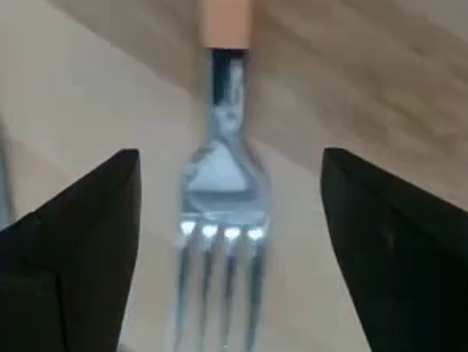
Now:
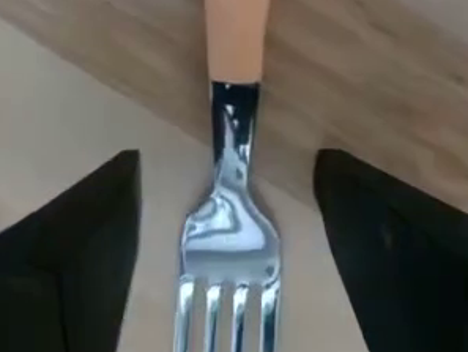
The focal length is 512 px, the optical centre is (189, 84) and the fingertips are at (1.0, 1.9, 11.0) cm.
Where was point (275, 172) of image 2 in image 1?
[263, 129]
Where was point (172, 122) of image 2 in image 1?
[175, 83]
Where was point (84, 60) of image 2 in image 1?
[101, 28]
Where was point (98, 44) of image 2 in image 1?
[114, 15]
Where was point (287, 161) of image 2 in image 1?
[273, 119]
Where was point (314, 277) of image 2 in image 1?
[298, 221]
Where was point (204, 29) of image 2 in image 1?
[199, 3]
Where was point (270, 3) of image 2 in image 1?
out of view
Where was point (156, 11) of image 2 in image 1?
out of view
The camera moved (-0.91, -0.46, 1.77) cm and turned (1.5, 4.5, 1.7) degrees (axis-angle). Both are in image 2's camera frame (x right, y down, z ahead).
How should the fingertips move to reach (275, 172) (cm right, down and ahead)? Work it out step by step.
Same point in image 1: (263, 129)
Lens distortion: small
Corrected for the turn = (263, 129) rotated by (-1.5, -4.5, -1.7) degrees = (224, 141)
Disparity in x = 224 − 275 = -51 px
Pixels from centre = 224 − 189 = 35 px
Depth = (focal length × move right − pixels from centre × move ahead) ÷ disparity = (512 × (-0.91) − 35 × 1.77) ÷ (-51) = (-465.92 − 61.95) ÷ (-51) = -527.87 ÷ (-51) = 10.4 cm
Right of the camera = (x − centre x) × depth ÷ focal length = (275 − 189) × 10.4 ÷ 512 = 1.7 cm
Down from the camera = (y − centre y) × depth ÷ focal length = (172 − 84) × 10.4 ÷ 512 = 1.8 cm
Offset = (right, down, depth) − fingertips = (1.7, 1.8, 10.4) − (1.0, 1.9, 11.0) = (0.7, -0.1, -0.6) cm
Between the fingers? yes
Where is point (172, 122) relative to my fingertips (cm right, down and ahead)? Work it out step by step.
Same point in image 1: (175, 83)
Lens distortion: small
Corrected for the turn = (175, 83) rotated by (-1.5, -4.5, -1.7) degrees = (135, 97)
Disparity in x = 135 − 172 = -37 px
Pixels from centre = 135 − 189 = -54 px
Depth = (focal length × move right − pixels from centre × move ahead) ÷ disparity = (512 × (-0.91) − (-54) × 1.77) ÷ (-37) = (-465.92 − (-95.58)) ÷ (-37) = -370.34 ÷ (-37) = 10.0 cm
Right of the camera = (x − centre x) × depth ÷ focal length = (172 − 189) × 10.0 ÷ 512 = -0.3 cm
Down from the camera = (y − centre y) × depth ÷ focal length = (122 − 84) × 10.0 ÷ 512 = 0.7 cm
Offset = (right, down, depth) − fingertips = (-0.3, 0.7, 10.0) − (1.0, 1.9, 11.0) = (-1.3, -1.2, -1.0) cm
Between the fingers? maybe
